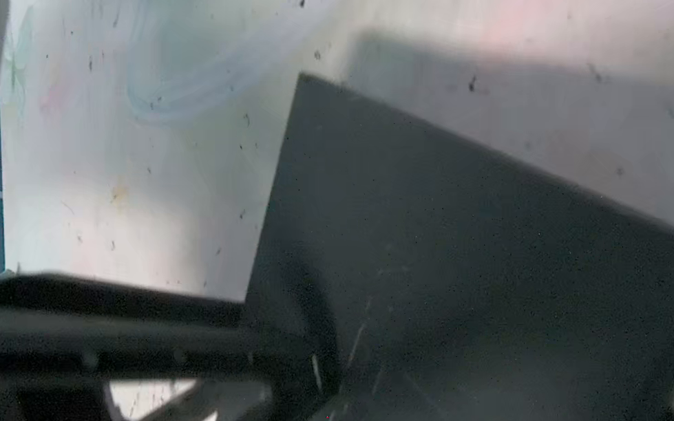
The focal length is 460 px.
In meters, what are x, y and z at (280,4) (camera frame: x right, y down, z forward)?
(-0.017, -0.065, 0.175)

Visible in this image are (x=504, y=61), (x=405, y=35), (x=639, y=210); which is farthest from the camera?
(x=405, y=35)

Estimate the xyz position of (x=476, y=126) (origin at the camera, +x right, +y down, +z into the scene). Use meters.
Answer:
(0.035, -0.019, 0.114)

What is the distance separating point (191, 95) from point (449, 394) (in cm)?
17.5

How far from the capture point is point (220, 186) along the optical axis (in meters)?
0.202

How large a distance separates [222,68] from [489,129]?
5.00 inches

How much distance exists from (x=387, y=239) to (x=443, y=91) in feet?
0.136

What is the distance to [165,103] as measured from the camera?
24.1 centimetres

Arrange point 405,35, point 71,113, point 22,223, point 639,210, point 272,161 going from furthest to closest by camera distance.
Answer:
point 22,223
point 71,113
point 272,161
point 405,35
point 639,210

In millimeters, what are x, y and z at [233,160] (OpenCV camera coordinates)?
(-39, -17, 195)

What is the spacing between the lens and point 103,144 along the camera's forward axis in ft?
0.984

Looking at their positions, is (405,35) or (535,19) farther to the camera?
(405,35)

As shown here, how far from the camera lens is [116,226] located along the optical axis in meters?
0.286

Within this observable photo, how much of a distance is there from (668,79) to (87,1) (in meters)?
0.327

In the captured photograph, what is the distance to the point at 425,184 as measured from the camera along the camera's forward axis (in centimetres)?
10.0

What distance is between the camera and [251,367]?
0.103 metres

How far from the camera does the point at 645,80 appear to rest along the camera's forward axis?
8.6 cm

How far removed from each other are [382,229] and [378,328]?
21 millimetres

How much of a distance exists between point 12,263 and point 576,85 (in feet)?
1.704

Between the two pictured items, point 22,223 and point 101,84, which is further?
point 22,223

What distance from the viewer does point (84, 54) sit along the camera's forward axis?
32.5 centimetres

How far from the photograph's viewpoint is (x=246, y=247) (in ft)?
0.612

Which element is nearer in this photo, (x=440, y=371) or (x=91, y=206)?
(x=440, y=371)
